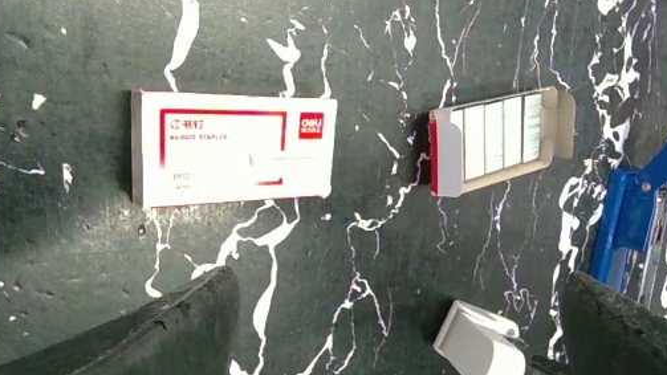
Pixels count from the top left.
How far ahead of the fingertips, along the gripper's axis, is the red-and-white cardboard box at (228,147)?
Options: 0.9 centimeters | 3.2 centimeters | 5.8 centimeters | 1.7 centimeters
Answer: 5.8 centimeters
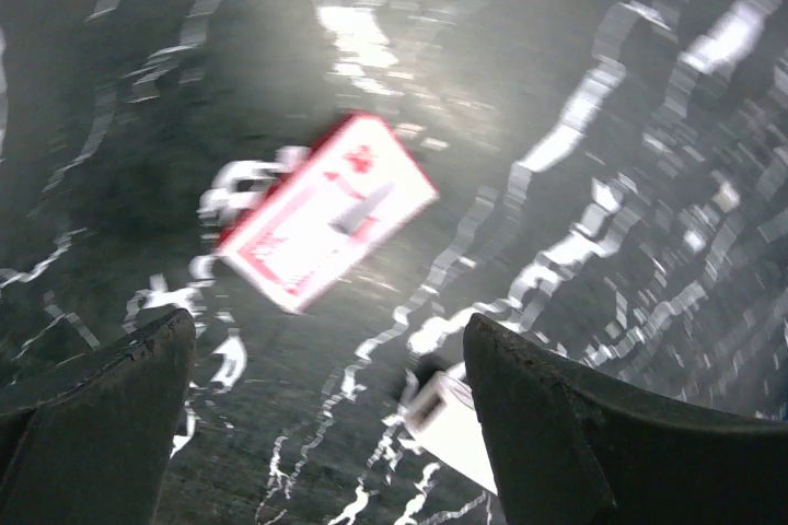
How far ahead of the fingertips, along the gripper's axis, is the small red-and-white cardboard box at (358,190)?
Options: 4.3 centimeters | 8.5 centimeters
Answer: 4.3 centimeters
